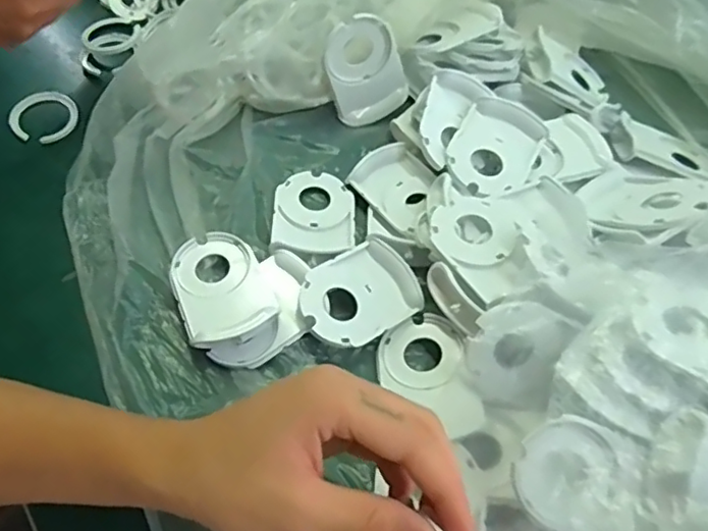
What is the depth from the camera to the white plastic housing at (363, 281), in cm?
38.8
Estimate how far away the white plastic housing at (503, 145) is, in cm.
42.9
